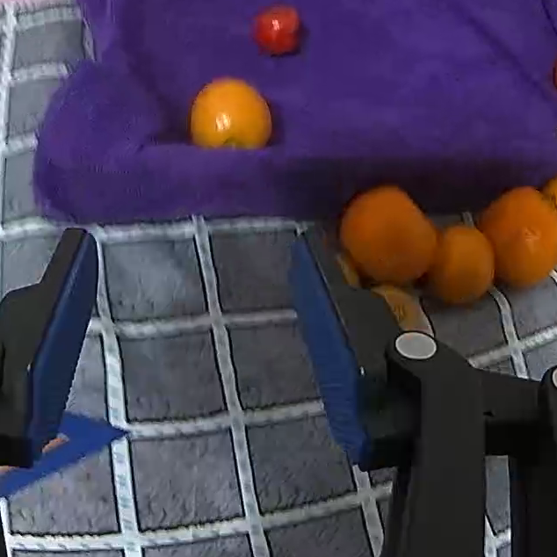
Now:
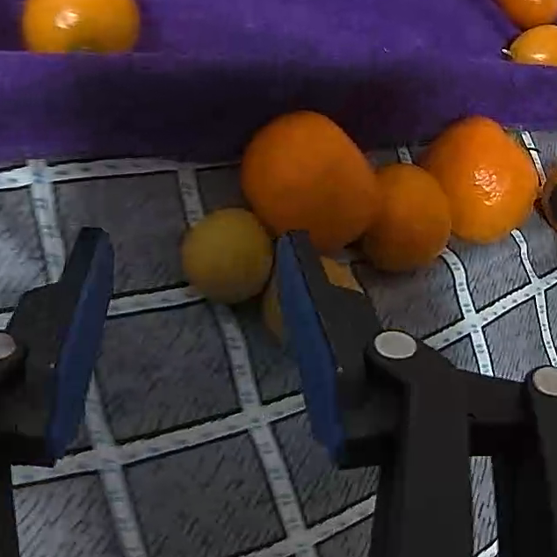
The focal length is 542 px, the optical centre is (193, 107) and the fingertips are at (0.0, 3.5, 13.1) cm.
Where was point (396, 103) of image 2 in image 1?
[464, 180]
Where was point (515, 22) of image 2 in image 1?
out of view
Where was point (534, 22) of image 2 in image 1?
out of view
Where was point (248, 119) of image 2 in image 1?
[347, 193]
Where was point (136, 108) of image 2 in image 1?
[270, 185]
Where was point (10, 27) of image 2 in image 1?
[180, 127]
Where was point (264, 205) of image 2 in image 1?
[354, 251]
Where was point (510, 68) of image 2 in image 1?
out of view
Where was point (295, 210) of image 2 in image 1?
[375, 256]
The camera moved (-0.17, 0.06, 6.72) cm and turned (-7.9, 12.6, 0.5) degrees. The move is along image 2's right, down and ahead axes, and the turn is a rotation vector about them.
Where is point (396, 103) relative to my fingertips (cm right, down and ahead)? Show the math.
Match in image 1: (464, 180)
Lens distortion: too large to triangulate
Estimated depth ≈ 16.5 cm
Right of the camera ≈ 6.5 cm
Down from the camera ≈ -0.1 cm
Offset = (right, down, depth) − fingertips = (6.5, -0.1, 16.5) − (0.0, 3.5, 13.1) = (6.5, -3.6, 3.4) cm
Is that point where the fingertips would close? no
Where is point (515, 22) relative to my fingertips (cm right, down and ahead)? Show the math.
Match in image 1: out of view, so can't triangulate
Estimated depth ≈ 24.8 cm
Right of the camera ≈ 17.1 cm
Down from the camera ≈ -4.5 cm
Offset = (right, down, depth) − fingertips = (17.1, -4.5, 24.8) − (0.0, 3.5, 13.1) = (17.1, -8.0, 11.7) cm
Is that point where the fingertips would close? no
